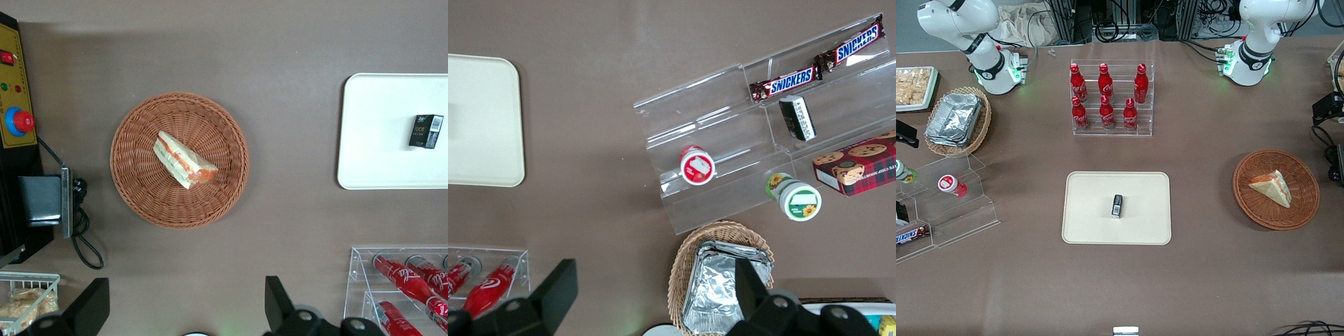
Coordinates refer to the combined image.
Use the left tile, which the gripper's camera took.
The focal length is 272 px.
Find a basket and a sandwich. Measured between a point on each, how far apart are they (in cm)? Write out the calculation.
Basket: pixel (141, 182), depth ~ 61.8 cm
Sandwich: pixel (183, 159), depth ~ 52.2 cm
Offset in the image plane ~ 12.3 cm
Depth offset = 61.8 - 52.2 = 9.6 cm
Straight-line distance = sqrt(offset in the image plane**2 + depth offset**2) = sqrt(12.3**2 + 9.6**2) = 15.6 cm
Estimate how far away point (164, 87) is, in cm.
59.4
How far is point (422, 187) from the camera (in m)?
0.66
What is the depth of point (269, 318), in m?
0.13
